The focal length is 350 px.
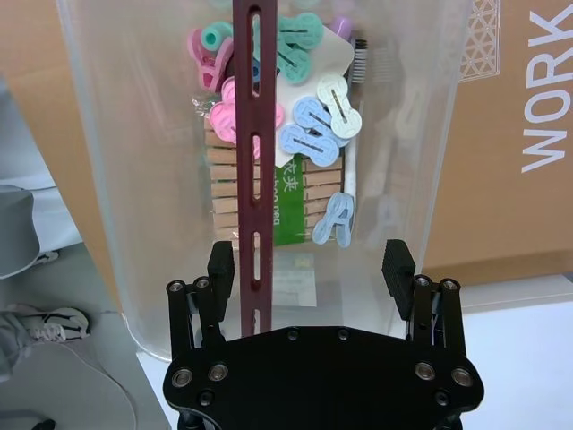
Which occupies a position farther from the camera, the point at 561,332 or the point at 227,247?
the point at 561,332

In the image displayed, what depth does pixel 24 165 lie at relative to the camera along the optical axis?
1.656 feet

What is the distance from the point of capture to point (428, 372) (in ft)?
0.36

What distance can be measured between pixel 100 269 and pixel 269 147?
0.35 m

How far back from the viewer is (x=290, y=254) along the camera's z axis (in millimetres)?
359

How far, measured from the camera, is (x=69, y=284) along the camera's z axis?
3.432ft

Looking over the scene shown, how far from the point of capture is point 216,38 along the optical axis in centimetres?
28.3

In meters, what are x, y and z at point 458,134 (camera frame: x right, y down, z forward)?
(0.163, -0.075, 0.327)

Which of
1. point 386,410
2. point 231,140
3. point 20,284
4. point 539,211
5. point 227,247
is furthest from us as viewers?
point 20,284

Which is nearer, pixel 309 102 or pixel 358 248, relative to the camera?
pixel 309 102

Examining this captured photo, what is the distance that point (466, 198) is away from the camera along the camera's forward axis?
35.2cm

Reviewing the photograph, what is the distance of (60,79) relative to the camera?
338mm

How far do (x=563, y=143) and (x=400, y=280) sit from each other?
283 millimetres

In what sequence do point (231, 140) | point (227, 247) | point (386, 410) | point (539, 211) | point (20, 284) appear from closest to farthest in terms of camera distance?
point (386, 410) → point (227, 247) → point (231, 140) → point (539, 211) → point (20, 284)

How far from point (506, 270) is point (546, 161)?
12.4cm

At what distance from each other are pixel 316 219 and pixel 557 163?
0.771 ft

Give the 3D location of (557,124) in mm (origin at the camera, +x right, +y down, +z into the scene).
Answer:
(248, -83, 317)

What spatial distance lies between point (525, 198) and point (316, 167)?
0.21 m

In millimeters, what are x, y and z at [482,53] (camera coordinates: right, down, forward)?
(169, -139, 298)

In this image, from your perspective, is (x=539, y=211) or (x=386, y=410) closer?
(x=386, y=410)

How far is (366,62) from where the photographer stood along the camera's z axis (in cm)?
30.7

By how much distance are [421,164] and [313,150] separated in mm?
115

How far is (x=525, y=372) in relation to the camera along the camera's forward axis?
1.291ft
